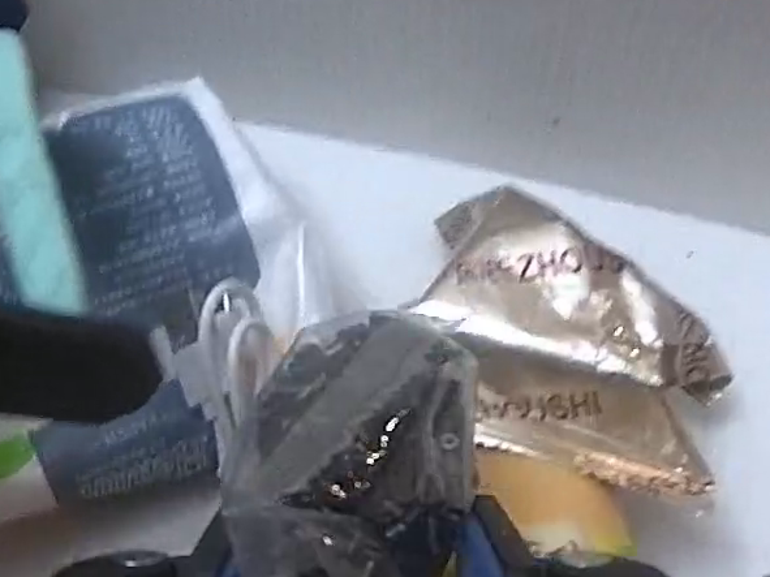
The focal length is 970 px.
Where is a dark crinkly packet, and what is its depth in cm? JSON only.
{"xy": [347, 490], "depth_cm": 12.5}
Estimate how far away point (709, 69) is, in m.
0.238
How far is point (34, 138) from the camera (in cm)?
17.1
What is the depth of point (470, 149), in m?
0.288
